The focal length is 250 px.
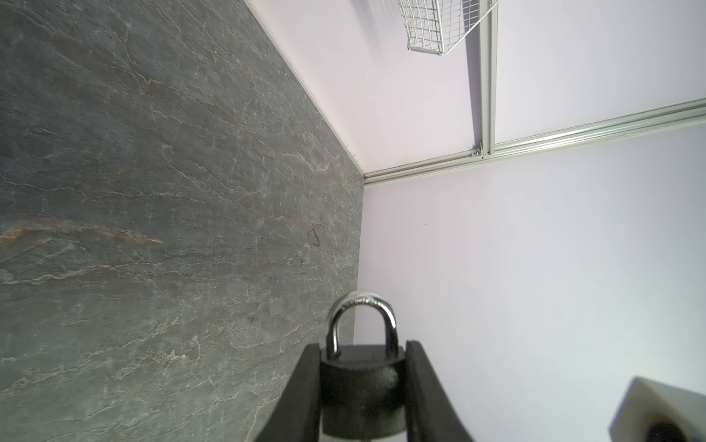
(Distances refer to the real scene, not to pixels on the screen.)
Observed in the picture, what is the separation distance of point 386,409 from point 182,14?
1.502 feet

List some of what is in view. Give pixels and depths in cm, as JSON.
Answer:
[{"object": "matte black padlock", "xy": [362, 386], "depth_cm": 7.9}]

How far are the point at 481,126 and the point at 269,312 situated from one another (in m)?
0.662

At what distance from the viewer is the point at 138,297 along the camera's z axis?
247 millimetres

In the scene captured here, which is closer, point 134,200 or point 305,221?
point 134,200

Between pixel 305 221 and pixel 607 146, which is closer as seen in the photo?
pixel 305 221

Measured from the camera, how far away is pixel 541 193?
65.9cm

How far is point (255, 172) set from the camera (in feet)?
1.328

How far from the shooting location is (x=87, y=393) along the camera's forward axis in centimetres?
20.9

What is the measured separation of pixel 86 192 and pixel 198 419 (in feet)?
0.830

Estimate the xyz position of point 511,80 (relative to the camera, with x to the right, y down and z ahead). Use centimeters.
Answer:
(34.2, -28.5, 55.2)

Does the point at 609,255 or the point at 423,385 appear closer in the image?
the point at 423,385

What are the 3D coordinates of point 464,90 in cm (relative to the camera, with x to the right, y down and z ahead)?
(25.6, -28.3, 59.4)

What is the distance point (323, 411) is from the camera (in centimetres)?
8.2

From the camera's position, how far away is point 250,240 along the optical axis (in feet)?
1.250

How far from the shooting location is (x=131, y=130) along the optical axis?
0.258 metres

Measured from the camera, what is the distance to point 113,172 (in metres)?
0.241

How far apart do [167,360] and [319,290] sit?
11.54 inches
